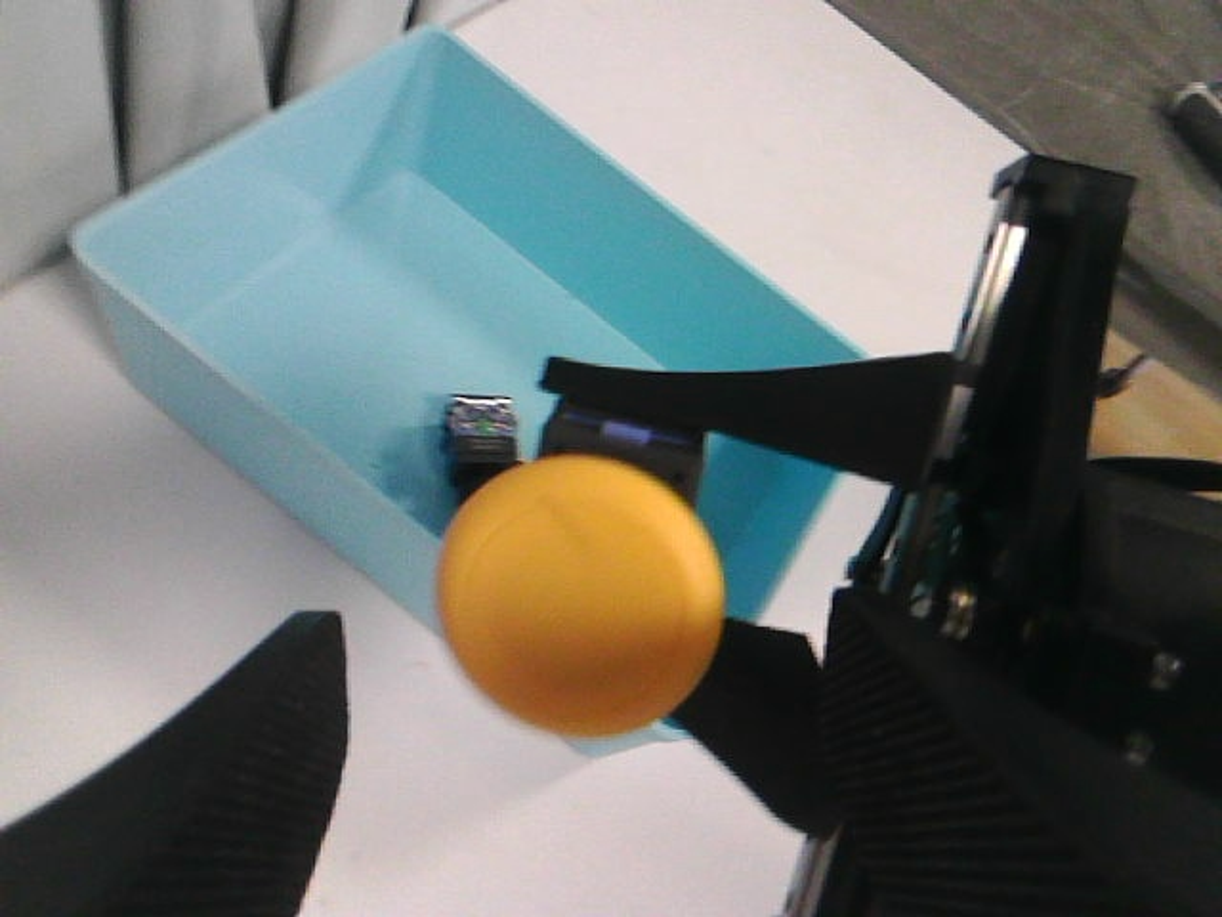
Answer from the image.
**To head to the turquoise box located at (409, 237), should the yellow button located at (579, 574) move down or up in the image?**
Up

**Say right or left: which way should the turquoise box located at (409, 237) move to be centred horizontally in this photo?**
Right

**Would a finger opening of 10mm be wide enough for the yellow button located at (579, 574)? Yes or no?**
No

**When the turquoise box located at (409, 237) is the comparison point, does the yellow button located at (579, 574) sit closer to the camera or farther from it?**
Closer

